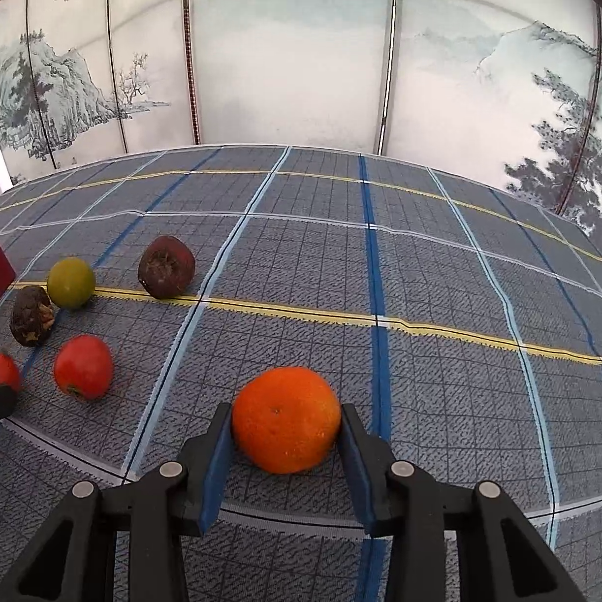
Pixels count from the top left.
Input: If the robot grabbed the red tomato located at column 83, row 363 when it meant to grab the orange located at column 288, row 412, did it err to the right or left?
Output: Left.
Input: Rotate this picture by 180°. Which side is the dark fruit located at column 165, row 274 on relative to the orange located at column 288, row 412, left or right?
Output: Right.
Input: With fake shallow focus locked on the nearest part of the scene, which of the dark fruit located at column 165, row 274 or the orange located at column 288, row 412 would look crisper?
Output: The orange.
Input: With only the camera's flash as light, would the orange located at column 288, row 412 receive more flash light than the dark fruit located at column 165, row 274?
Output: Yes.
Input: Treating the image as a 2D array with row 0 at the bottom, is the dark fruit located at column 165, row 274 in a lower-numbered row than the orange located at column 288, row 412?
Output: No.
